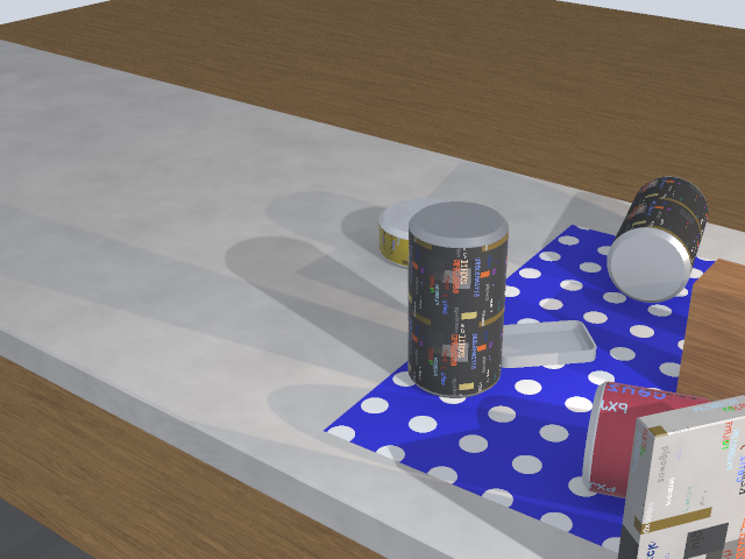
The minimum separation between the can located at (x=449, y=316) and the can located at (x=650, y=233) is 0.139m.
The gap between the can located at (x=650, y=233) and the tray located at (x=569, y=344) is 0.064m.
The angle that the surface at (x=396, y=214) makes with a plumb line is 90 degrees.
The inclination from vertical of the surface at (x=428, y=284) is 0 degrees.
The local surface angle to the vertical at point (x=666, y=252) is 0 degrees.
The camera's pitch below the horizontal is 28 degrees.
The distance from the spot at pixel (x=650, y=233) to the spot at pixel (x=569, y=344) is 0.111m.
